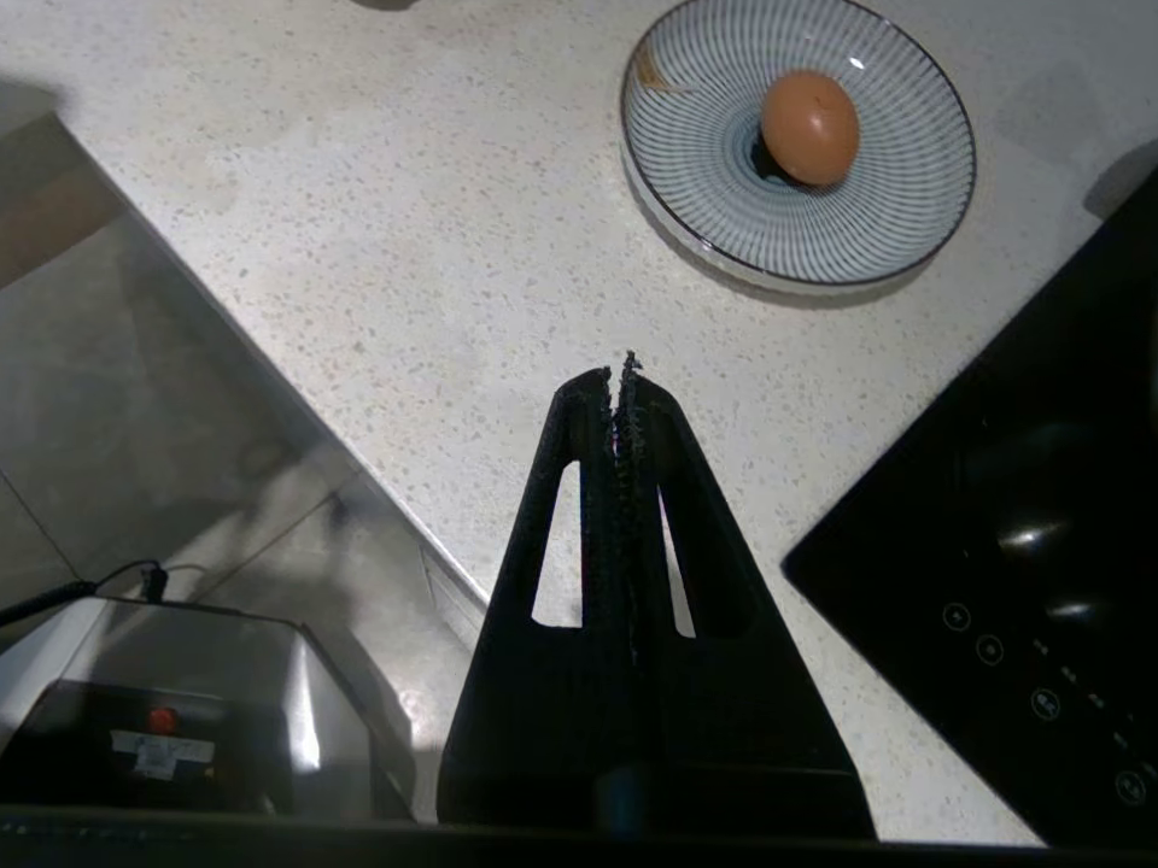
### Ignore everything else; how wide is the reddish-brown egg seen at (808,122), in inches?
1.7

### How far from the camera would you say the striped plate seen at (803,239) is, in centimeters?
38.1

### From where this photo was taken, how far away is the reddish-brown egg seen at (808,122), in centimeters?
36.0

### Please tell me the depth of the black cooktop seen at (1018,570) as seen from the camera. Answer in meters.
0.339

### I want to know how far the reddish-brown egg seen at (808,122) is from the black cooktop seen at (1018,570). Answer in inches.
8.8

